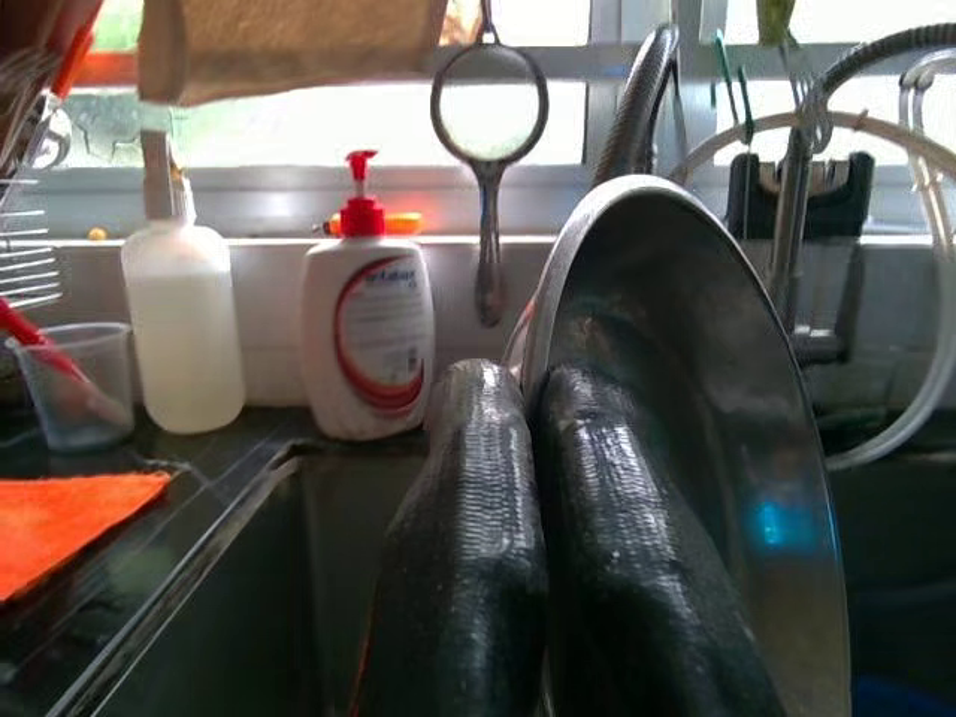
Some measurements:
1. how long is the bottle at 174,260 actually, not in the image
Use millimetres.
206 millimetres
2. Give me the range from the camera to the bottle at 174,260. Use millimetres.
402 millimetres
